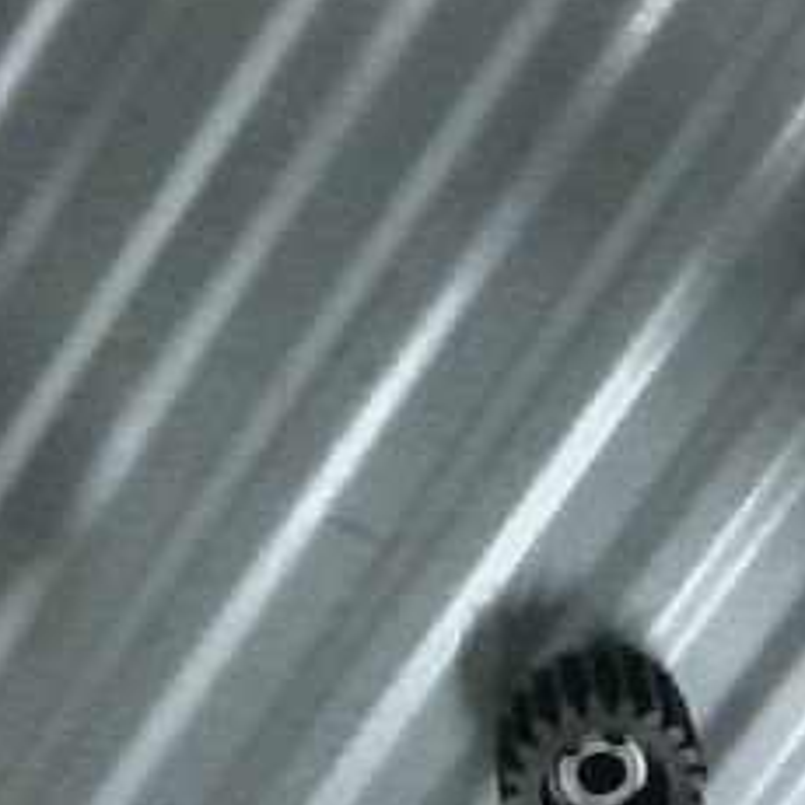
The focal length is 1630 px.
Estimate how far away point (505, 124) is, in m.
0.165
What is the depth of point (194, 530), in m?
0.172
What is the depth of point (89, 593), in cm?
17.3
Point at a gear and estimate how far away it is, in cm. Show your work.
Position in the image: (603, 768)
Endpoints: (498, 781), (694, 742)
Apparent size = √((694 - 498)² + (781 - 742)²) = 200 px
Real size ≈ 2.1 cm
Distance from the camera = focal length · real size / apparent size = 1630 · 2.1 / 200 = 17.1 cm
